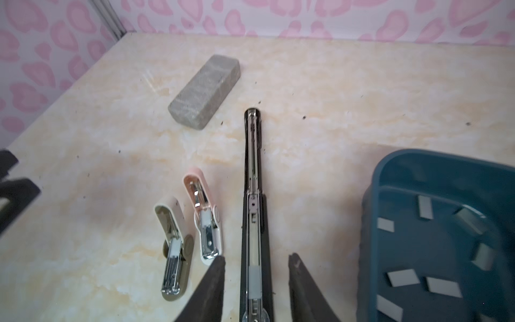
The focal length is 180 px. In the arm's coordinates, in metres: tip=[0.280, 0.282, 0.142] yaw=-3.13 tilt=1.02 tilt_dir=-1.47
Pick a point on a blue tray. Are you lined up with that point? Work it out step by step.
Blue tray: at (433, 247)
Spot straight below the gripper: (268, 271)
Error right in the picture ≈ 0.185 m
Error up in the picture ≈ 0.021 m
Picture right, in the arm's axes = (cos(yaw), sin(yaw)) = (cos(-3.13), sin(-3.13)) = (-1.000, -0.012)
Picture up, in the arm's axes = (-sin(yaw), cos(yaw)) = (0.012, -1.000)
Move = error right × picture right + error up × picture up = 0.185 × (-1.000, -0.012) + 0.021 × (0.012, -1.000) = (-0.185, -0.023) m
Goal = tip + move = (0.280, 0.282) + (-0.185, -0.023) = (0.095, 0.259) m
Distance to move = √((-0.185)² + (-0.023)²) = 0.186 m
Lined up (within 0.02 m)? 0.186 ≥ 0.02, so no
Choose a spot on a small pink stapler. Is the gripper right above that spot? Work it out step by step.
Small pink stapler: at (206, 213)
Spot straight below the gripper: (268, 271)
Error right in the picture ≈ -0.076 m
Error up in the picture ≈ 0.061 m
Picture right, in the arm's axes = (cos(yaw), sin(yaw)) = (cos(-3.13), sin(-3.13)) = (-1.000, -0.012)
Picture up, in the arm's axes = (-sin(yaw), cos(yaw)) = (0.012, -1.000)
Move = error right × picture right + error up × picture up = -0.076 × (-1.000, -0.012) + 0.061 × (0.012, -1.000) = (0.077, -0.060) m
Goal = tip + move = (0.280, 0.282) + (0.077, -0.060) = (0.357, 0.222) m
Distance to move = √(0.077² + (-0.060)²) = 0.098 m
Lined up (within 0.02 m)? 0.098 ≥ 0.02, so no
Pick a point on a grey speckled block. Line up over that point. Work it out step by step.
Grey speckled block: at (192, 109)
Spot straight below the gripper: (268, 271)
Error right in the picture ≈ -0.120 m
Error up in the picture ≈ 0.227 m
Picture right, in the arm's axes = (cos(yaw), sin(yaw)) = (cos(-3.13), sin(-3.13)) = (-1.000, -0.012)
Picture up, in the arm's axes = (-sin(yaw), cos(yaw)) = (0.012, -1.000)
Move = error right × picture right + error up × picture up = -0.120 × (-1.000, -0.012) + 0.227 × (0.012, -1.000) = (0.123, -0.226) m
Goal = tip + move = (0.280, 0.282) + (0.123, -0.226) = (0.403, 0.056) m
Distance to move = √(0.123² + (-0.226)²) = 0.257 m
Lined up already (within 0.02 m)? 0.257 ≥ 0.02, so no
